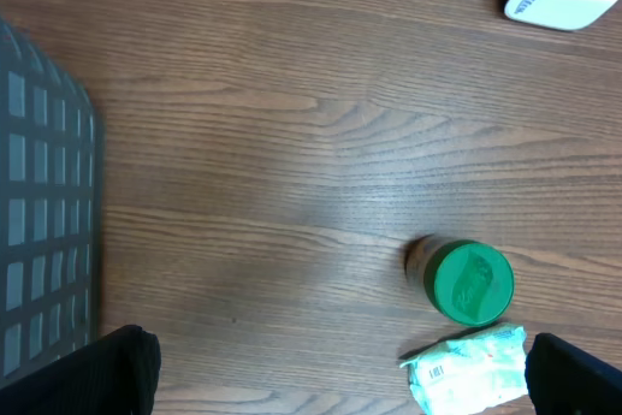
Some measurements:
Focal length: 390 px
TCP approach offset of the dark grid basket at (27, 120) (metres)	0.156
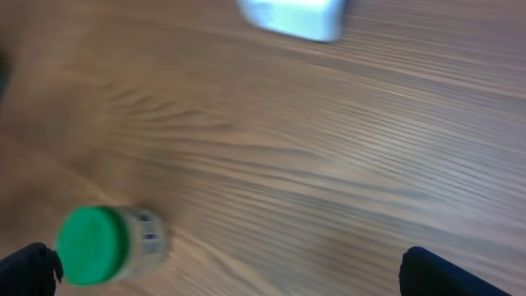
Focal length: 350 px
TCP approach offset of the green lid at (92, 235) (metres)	0.156
